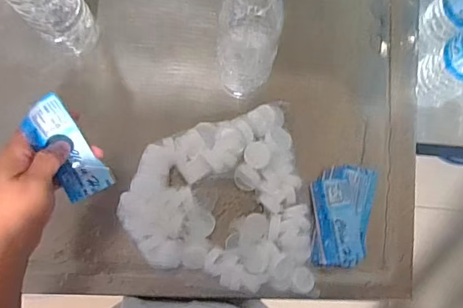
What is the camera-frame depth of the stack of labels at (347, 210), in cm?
54.6
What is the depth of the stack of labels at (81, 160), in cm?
41.5
